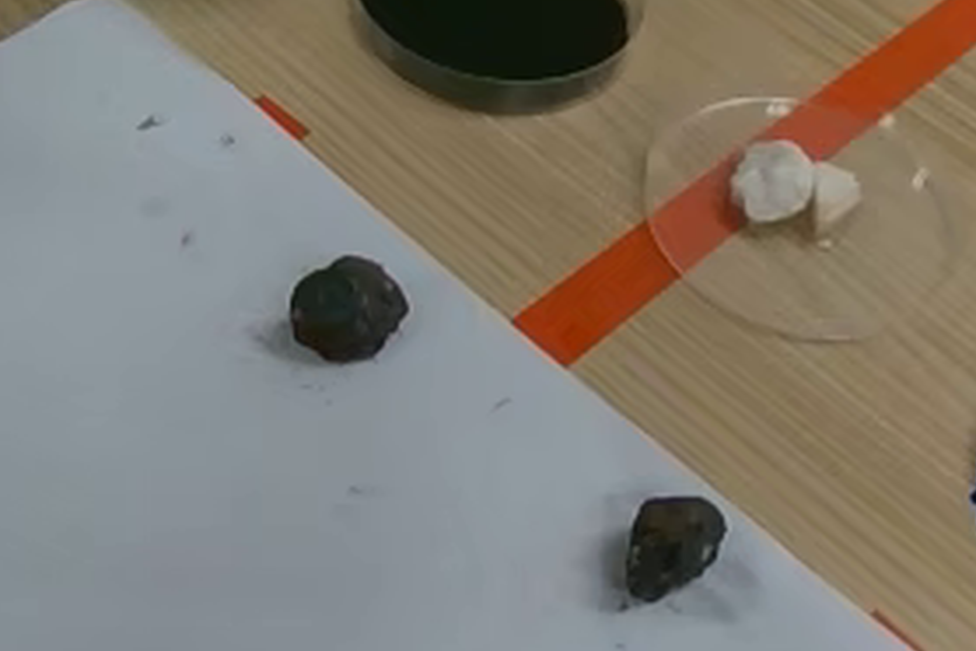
object width the petri dish at (858, 281) (meters): 0.090
object width the dark rock at (676, 533) (meters): 0.020
camera proximity the petri dish at (858, 281) vs the dark rock at (676, 533): dark rock
